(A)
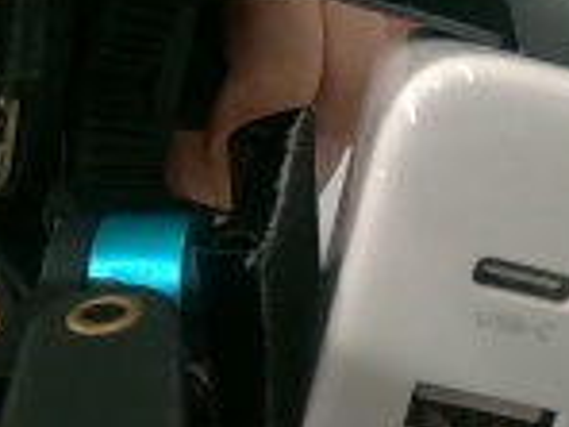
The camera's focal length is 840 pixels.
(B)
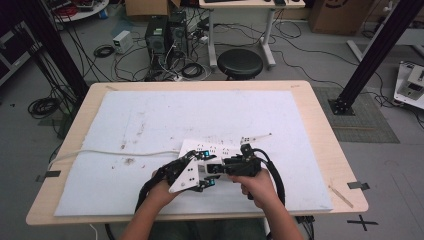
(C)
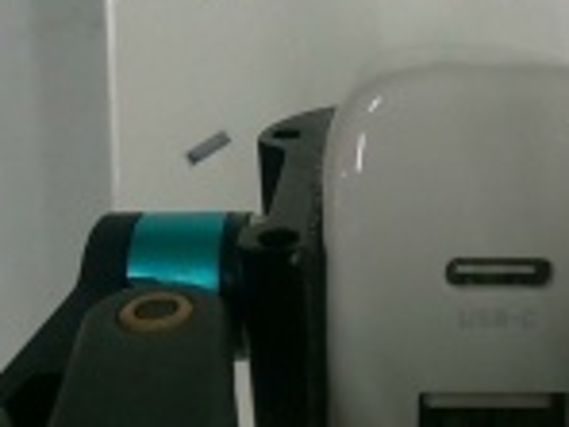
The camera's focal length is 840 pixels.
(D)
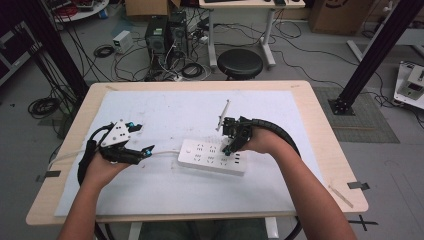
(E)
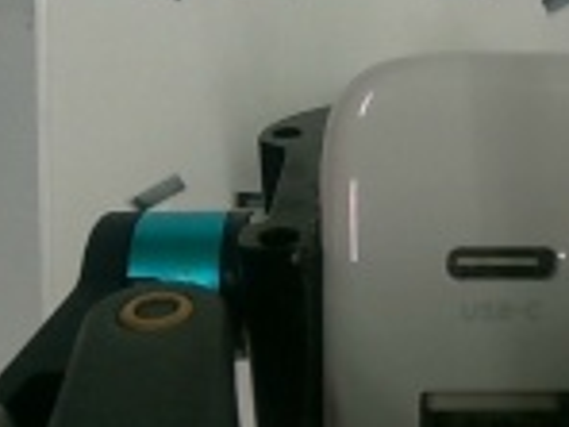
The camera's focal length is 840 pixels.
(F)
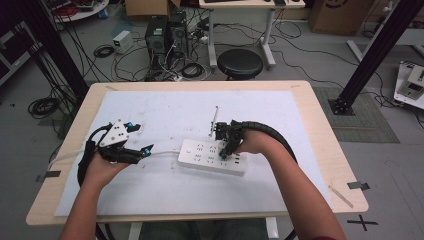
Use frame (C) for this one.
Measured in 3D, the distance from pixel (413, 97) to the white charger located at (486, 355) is 0.03 m.
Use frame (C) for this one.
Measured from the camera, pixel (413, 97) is 0.08 m away.
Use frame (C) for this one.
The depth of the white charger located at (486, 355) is 0.08 m.
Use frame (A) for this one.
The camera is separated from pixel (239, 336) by 0.09 m.
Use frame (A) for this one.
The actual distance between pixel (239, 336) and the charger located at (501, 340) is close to 0.03 m.
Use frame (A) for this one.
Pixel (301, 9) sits 0.16 m from the camera.
